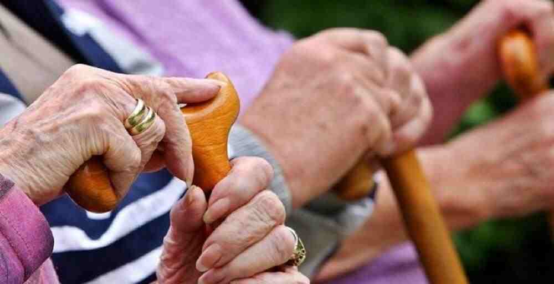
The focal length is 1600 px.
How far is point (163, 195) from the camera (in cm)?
109.7
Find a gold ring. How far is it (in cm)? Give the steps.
Position in the image: (297, 250)
Edge pixels: (292, 228), (297, 265)
Apparent span = sqrt((297 - 292)^2 + (265 - 228)^2) = 37 px
Physical span ≈ 2.3 cm
Depth = focal length * physical span / apparent span = 1600 * 2.3 / 37 = 99.5 cm
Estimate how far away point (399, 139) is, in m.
1.301
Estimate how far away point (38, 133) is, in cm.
87.3
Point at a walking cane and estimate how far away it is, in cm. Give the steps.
Position in the image: (204, 150)
Edge pixels: (76, 202), (237, 113)
Apparent span = sqrt((237 - 76)^2 + (202 - 113)^2) = 184 px
Physical span ≈ 10.8 cm
Depth = focal length * physical span / apparent span = 1600 * 10.8 / 184 = 93.9 cm
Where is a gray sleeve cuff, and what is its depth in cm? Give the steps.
Position in the image: (259, 150)
Edge pixels: (232, 126), (291, 209)
Apparent span = sqrt((291 - 232)^2 + (209 - 126)^2) = 102 px
Physical span ≈ 7.7 cm
Depth = focal length * physical span / apparent span = 1600 * 7.7 / 102 = 120.8 cm
